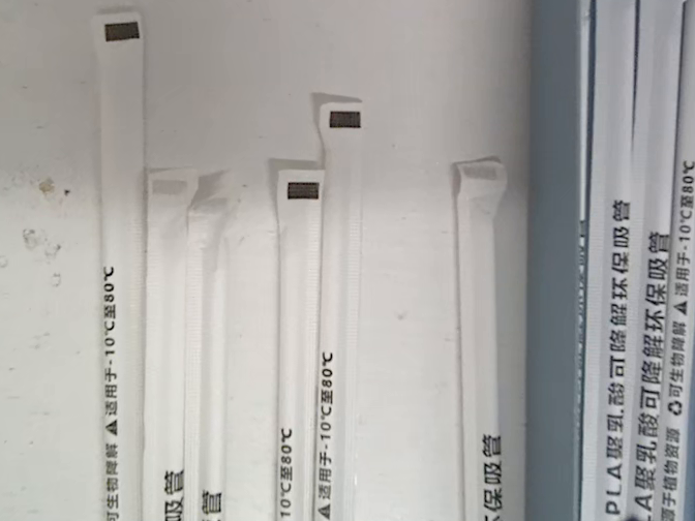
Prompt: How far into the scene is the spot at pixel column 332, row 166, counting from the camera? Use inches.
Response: 8.4 inches

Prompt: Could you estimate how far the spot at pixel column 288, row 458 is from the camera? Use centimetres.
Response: 21.6 centimetres

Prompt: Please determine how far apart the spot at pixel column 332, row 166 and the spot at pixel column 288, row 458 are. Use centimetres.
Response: 8.3 centimetres

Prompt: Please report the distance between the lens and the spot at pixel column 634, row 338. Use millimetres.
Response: 234 millimetres

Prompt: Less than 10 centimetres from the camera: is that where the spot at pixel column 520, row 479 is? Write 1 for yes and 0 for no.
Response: 0

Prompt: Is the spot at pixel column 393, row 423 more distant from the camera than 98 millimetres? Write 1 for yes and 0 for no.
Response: 1

